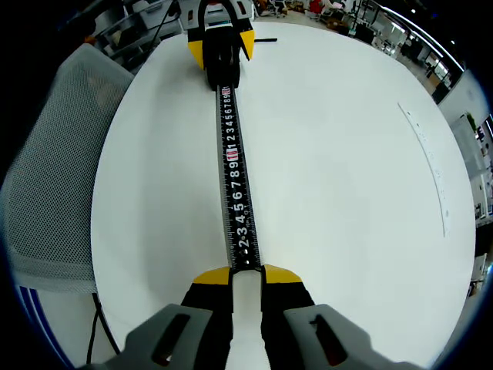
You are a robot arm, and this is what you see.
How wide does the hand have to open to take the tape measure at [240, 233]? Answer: Probably around 2.4 centimetres.
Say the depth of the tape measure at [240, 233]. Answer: 12.9 centimetres, roughly.
